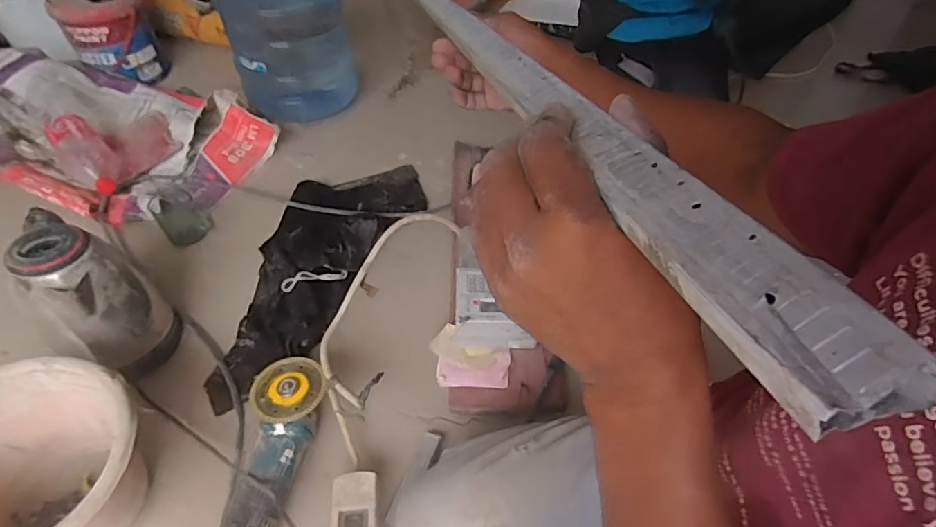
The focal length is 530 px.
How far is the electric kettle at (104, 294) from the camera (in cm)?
78.3
